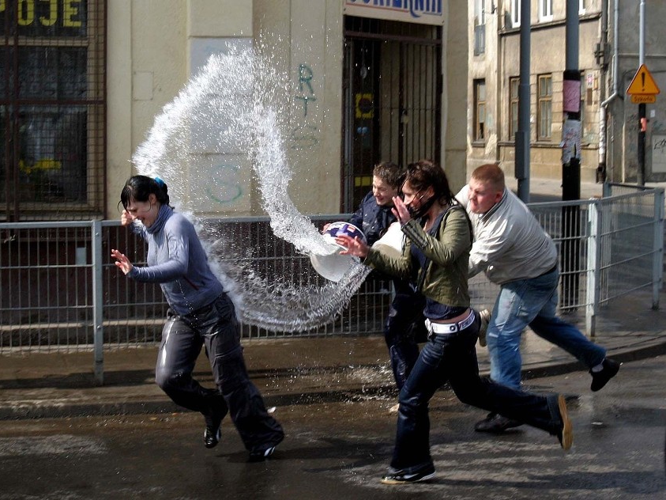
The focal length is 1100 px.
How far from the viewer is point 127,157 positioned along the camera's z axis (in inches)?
393

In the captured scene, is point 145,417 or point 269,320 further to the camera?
point 269,320

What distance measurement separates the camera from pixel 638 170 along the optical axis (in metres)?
26.7

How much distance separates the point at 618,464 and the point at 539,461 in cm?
42

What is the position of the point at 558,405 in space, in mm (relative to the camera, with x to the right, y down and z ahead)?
(1222, 843, 5945)

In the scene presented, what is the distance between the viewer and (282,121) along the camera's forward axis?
10367 millimetres

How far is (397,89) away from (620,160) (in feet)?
71.1

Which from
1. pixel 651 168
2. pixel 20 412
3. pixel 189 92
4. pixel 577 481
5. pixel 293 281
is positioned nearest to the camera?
pixel 577 481

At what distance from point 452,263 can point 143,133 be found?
5.17 metres

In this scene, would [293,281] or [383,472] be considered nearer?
[383,472]

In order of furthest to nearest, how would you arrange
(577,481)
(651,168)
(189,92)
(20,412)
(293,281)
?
(651,168)
(189,92)
(293,281)
(20,412)
(577,481)

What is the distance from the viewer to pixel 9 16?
9.66 m

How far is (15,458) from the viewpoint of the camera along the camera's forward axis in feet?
20.4

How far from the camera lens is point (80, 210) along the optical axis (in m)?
9.96

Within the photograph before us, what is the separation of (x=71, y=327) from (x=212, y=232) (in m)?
1.32

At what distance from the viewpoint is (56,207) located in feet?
32.6

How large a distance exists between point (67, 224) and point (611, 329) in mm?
4878

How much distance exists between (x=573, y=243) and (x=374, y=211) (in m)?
2.84

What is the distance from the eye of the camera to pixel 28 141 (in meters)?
9.81

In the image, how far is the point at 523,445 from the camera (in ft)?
21.0

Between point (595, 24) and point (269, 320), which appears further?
point (595, 24)

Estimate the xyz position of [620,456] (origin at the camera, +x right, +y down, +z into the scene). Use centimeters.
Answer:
(160, 115, 609)

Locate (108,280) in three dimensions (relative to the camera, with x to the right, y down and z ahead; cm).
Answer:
(-167, 23, 817)
